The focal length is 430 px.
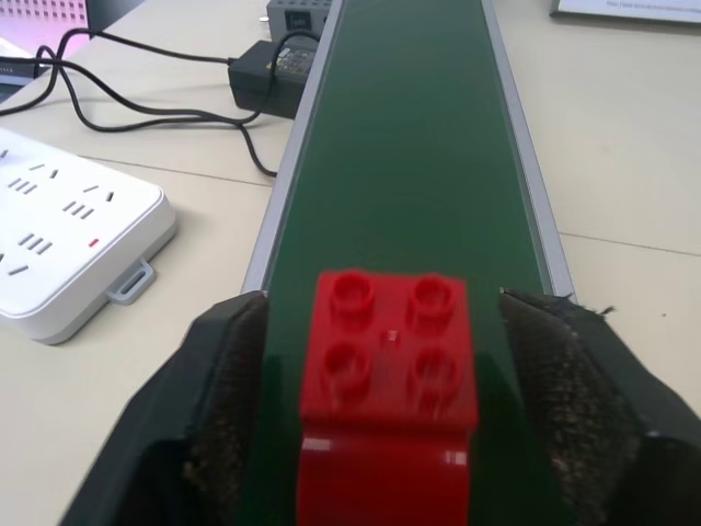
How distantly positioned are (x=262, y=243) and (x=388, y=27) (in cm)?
15.7

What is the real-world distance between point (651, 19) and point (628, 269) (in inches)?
11.52

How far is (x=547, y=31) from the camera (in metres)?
0.39

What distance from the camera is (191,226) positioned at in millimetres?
233

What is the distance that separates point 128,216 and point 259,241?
11.0 cm

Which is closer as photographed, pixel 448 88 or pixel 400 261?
pixel 400 261

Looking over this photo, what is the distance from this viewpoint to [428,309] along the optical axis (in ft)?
0.29

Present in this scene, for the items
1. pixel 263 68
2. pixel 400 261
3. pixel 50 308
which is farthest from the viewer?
pixel 263 68

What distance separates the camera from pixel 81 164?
0.23 m

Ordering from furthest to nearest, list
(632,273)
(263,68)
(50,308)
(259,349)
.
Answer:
(263,68)
(632,273)
(50,308)
(259,349)

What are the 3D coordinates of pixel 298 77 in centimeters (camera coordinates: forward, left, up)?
(27.6, 3.3, 12.0)

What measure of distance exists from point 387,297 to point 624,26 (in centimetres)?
44.2

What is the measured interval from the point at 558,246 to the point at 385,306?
0.227ft

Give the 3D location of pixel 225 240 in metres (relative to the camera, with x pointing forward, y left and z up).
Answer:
(0.226, 0.065, 0.012)

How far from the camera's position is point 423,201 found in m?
0.14

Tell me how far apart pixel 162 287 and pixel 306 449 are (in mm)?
152

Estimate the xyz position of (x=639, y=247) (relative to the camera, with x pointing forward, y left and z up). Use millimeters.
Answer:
(221, -151, 8)

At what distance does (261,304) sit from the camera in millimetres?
103

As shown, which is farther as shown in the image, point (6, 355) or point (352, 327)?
point (6, 355)

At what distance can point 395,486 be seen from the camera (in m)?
0.08

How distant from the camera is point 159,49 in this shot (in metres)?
0.36

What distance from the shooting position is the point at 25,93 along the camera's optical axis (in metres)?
0.33

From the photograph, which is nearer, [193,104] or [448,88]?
[448,88]
